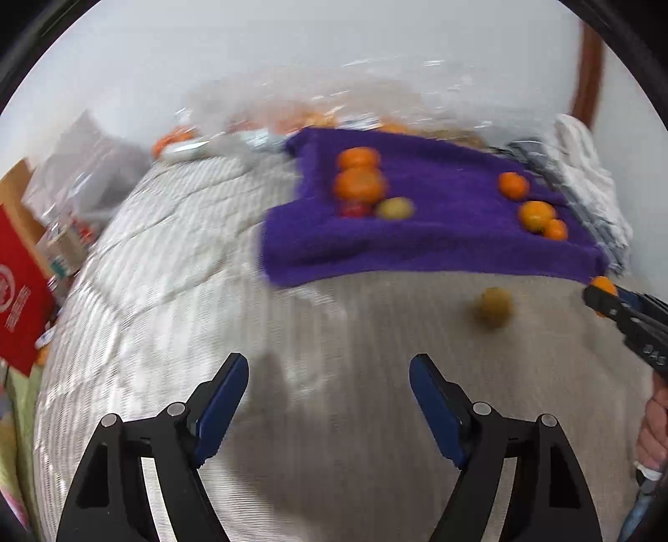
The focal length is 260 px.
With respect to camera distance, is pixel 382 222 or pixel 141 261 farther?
pixel 141 261

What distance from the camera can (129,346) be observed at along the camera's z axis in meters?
0.126

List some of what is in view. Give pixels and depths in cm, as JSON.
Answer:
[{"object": "kiwi", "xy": [494, 306], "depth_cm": 13.9}]

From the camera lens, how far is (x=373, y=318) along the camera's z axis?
0.152m

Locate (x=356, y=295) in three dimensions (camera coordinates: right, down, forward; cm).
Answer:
(1.6, 0.4, 16.2)

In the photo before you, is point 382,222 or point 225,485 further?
point 382,222

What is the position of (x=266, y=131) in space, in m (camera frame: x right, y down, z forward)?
(-0.081, -0.200, 0.274)

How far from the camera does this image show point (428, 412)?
0.276ft

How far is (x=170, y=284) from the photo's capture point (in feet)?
0.523

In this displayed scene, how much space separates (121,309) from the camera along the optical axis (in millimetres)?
142

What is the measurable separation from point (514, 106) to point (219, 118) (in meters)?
0.500

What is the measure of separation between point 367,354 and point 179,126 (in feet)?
1.243

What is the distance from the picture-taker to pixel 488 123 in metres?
0.315

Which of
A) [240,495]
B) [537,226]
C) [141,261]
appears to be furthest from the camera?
[537,226]

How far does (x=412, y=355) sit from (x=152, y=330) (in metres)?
0.161

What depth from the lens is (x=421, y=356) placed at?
10.3cm

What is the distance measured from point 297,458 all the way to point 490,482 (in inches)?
3.37

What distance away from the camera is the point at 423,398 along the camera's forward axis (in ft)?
0.297
